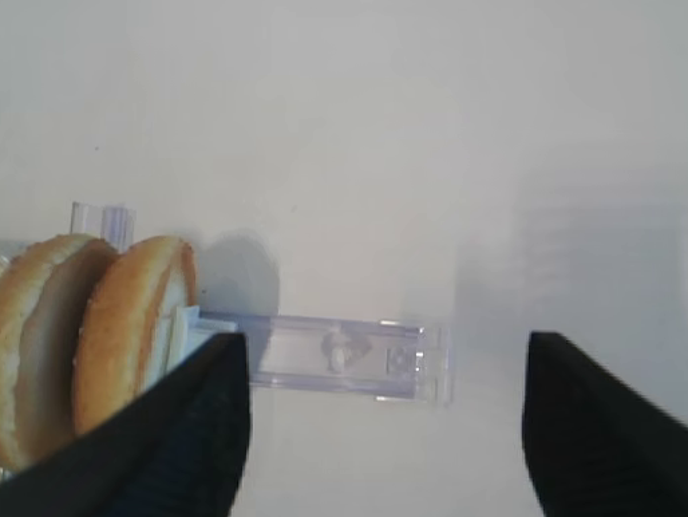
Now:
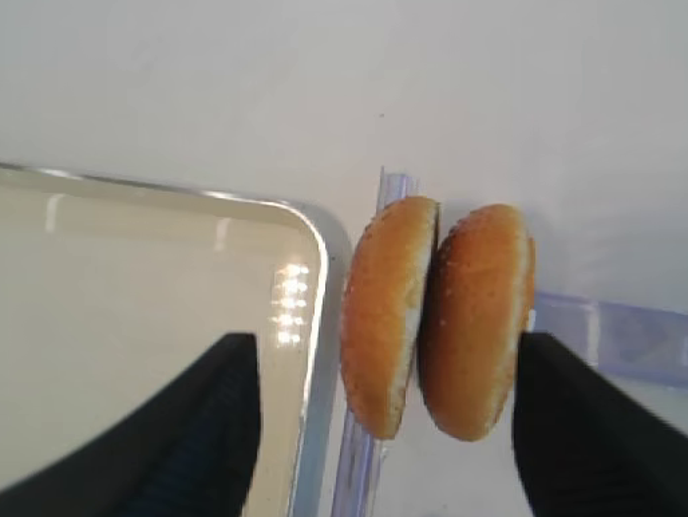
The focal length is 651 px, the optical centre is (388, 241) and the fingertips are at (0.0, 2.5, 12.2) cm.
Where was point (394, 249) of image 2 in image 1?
[3, 294]
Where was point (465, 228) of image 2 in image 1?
[116, 261]
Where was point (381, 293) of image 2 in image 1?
out of view
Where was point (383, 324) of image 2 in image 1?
out of view
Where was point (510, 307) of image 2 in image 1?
[125, 341]
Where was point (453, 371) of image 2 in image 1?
[78, 408]
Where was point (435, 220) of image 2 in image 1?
[75, 257]
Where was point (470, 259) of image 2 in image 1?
[99, 295]
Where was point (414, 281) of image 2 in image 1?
[12, 325]
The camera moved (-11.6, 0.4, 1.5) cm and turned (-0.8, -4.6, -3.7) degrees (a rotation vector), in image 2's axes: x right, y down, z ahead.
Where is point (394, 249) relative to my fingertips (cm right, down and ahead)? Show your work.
In image 1: (3, 294)
Lens distortion: small
Without the rotation = (3, 294) rotated by (0.8, 4.6, 3.7) degrees = (69, 261)
Parallax in x = 69 - 394 = -325 px
Pixels from centre = 69 - 388 = -319 px
Depth = (focal length * move right - pixels from centre * move ahead) / parallax = (651 * (-11.6) - (-319) * 1.5) / (-325) = (-7551.6 - (-478.5)) / (-325) = -7073.1 / (-325) = 21.8 cm
Right of the camera = (x - centre x) * depth / focal length = (394 - 388) * 21.8 / 651 = 0.2 cm
Down from the camera = (y - centre y) * depth / focal length = (249 - 241) * 21.8 / 651 = 0.3 cm
Offset = (right, down, depth) - fingertips = (0.2, 0.3, 21.8) - (0.0, 2.5, 12.2) = (0.2, -2.2, 9.6) cm
Would closing now pinch that exact spot? no
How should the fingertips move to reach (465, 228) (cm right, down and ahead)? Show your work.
In image 1: (116, 261)
Lens distortion: small
Without the rotation = (116, 261) rotated by (0.8, 4.6, 3.7) degrees = (175, 236)
Parallax in x = 175 - 465 = -290 px
Pixels from centre = 175 - 388 = -213 px
Depth = (focal length * move right - pixels from centre * move ahead) / parallax = (651 * (-11.6) - (-213) * 1.5) / (-290) = (-7551.6 - (-319.5)) / (-290) = -7232.1 / (-290) = 24.9 cm
Right of the camera = (x - centre x) * depth / focal length = (465 - 388) * 24.9 / 651 = 2.9 cm
Down from the camera = (y - centre y) * depth / focal length = (228 - 241) * 24.9 / 651 = -0.5 cm
Offset = (right, down, depth) - fingertips = (2.9, -0.5, 24.9) - (0.0, 2.5, 12.2) = (2.9, -3.0, 12.7) cm
Would closing now pinch that exact spot? no
